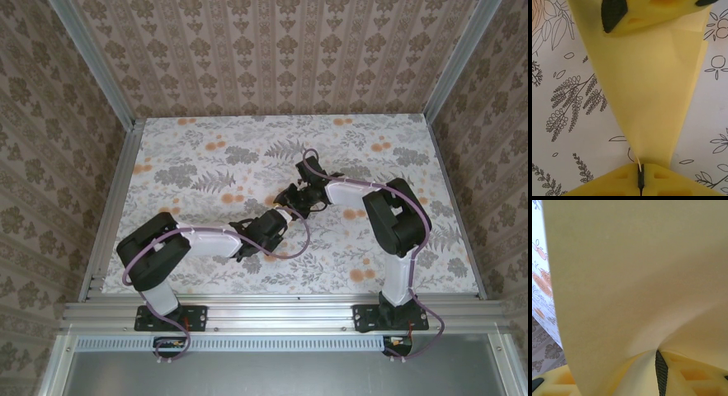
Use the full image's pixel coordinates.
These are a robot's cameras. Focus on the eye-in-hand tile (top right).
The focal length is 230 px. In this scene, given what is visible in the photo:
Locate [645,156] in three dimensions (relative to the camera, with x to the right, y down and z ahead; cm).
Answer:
(0.7, 2.5, 9.7)

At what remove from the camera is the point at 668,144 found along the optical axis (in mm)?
96

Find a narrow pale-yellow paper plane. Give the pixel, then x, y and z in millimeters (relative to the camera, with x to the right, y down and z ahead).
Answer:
(646, 86), at (7, -5, 99)

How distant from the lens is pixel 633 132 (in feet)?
0.32

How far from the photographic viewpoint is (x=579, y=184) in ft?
0.35

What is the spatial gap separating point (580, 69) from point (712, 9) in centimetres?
6.7

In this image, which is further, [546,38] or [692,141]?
[546,38]

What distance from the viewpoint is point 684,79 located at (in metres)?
0.10

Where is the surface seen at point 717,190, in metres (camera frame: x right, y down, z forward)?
(0.035, 0.037, 0.089)

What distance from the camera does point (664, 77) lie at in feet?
0.32

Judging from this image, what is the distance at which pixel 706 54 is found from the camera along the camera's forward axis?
96 mm

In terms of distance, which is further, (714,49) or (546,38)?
(546,38)

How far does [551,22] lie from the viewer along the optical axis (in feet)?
0.39

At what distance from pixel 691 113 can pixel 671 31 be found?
3.7 centimetres

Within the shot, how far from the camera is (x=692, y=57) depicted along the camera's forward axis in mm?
97

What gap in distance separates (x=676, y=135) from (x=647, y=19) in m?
0.05
